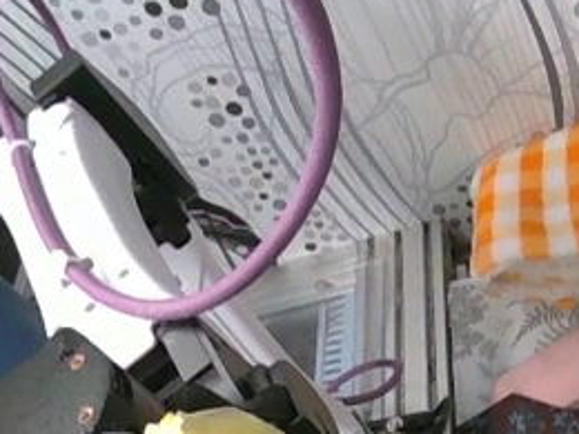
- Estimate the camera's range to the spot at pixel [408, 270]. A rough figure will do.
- Around 86 cm.
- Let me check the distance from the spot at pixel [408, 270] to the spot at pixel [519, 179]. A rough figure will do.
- Around 15 cm.
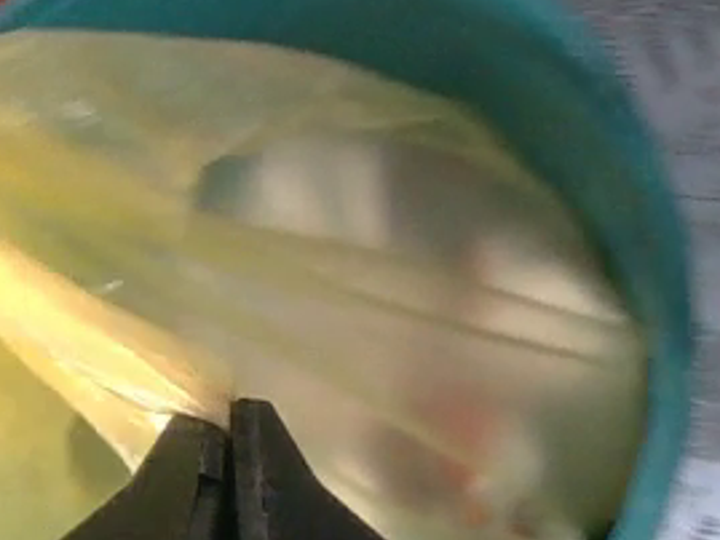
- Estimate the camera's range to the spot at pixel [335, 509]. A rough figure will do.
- Around 10 cm.
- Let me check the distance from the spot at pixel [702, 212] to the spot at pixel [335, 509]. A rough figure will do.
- Around 44 cm.
